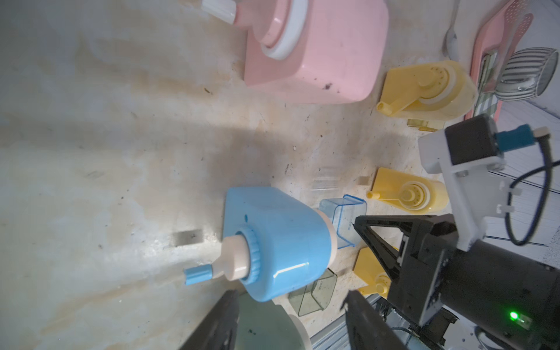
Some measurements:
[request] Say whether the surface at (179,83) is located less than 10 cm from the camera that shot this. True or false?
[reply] False.
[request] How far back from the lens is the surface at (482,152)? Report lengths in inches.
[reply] Depth: 5.4 in.
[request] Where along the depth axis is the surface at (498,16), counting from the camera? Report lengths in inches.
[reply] Maybe 15.1 in.
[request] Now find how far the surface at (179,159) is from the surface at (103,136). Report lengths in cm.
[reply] Looks like 4.2 cm.
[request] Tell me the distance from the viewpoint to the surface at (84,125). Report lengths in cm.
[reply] I'd say 11.0 cm.
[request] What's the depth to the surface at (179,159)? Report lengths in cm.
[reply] Looks like 14.3 cm.
